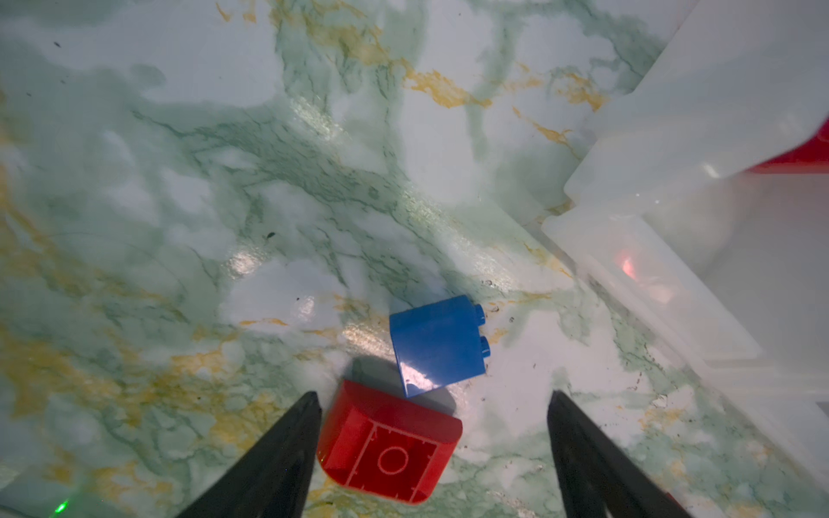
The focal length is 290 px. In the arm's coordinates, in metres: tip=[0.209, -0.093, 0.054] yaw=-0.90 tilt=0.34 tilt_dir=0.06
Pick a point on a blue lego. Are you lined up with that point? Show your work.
Blue lego: pixel (437, 348)
Spot straight below the gripper: (413, 350)
Error right in the image ~ 0.010 m
Error up in the image ~ 0.000 m
Image right, in the arm's axes = (cos(yaw), sin(yaw)) = (cos(-0.90), sin(-0.90)) = (0.622, -0.783)
Image up, in the arm's axes = (-sin(yaw), cos(yaw)) = (0.783, 0.622)
Move = error right * image right + error up * image up = 0.010 * (0.622, -0.783) + 0.000 * (0.783, 0.622) = (0.006, -0.008) m
Goal = tip + move = (0.209, -0.093) + (0.006, -0.008) = (0.215, -0.101) m
Length of the move = sqrt(0.006**2 + (-0.008)**2) = 0.010 m
Lined up (within 0.02 m)? 0.010 < 0.02, so yes
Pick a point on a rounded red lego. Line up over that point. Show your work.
Rounded red lego: pixel (389, 452)
Spot straight below the gripper: (413, 350)
Error right in the image ~ -0.013 m
Error up in the image ~ -0.042 m
Image right, in the arm's axes = (cos(yaw), sin(yaw)) = (cos(-0.90), sin(-0.90)) = (0.622, -0.783)
Image up, in the arm's axes = (-sin(yaw), cos(yaw)) = (0.783, 0.622)
Move = error right * image right + error up * image up = -0.013 * (0.622, -0.783) + (-0.042) * (0.783, 0.622) = (-0.041, -0.016) m
Goal = tip + move = (0.209, -0.093) + (-0.041, -0.016) = (0.168, -0.109) m
Length of the move = sqrt((-0.041)**2 + (-0.016)**2) = 0.044 m
Lined up before moving (within 0.02 m)? 0.044 >= 0.02, so no
